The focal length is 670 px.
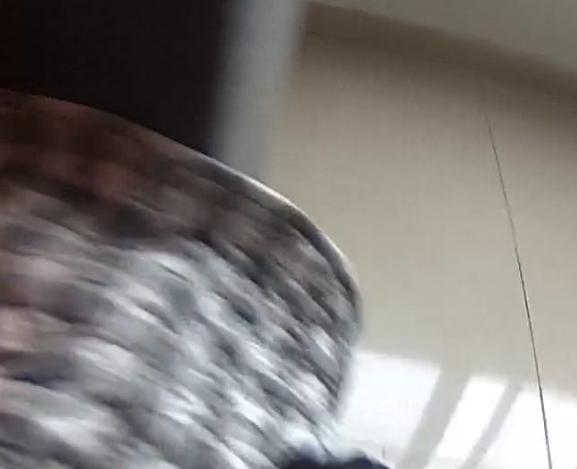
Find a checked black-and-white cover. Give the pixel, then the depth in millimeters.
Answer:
(88, 321), 236 millimeters

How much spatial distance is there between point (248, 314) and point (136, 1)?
0.518 ft

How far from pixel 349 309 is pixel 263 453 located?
0.364 feet

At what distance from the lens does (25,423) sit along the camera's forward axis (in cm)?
19.3

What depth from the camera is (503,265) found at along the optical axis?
1.11 m

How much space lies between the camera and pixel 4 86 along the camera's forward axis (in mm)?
315

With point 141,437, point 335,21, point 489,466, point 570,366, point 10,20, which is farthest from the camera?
point 335,21

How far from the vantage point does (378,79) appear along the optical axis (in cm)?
169.4

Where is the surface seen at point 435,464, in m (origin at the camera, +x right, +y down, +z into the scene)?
(0.175, 0.268, 0.739)

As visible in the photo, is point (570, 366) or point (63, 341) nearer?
point (63, 341)

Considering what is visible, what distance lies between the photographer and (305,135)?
1.38m

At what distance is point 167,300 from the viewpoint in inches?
10.66

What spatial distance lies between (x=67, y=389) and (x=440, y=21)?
5.997ft

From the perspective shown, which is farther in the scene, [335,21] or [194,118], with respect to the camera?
[335,21]

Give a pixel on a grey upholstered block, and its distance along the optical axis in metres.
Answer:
[124, 0], 0.285 metres

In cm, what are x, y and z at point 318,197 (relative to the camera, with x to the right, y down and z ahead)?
(5.4, -6.6, 119.2)

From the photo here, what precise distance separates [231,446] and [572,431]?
2.310ft

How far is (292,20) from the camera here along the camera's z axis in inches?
16.93

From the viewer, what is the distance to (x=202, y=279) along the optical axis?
302 mm
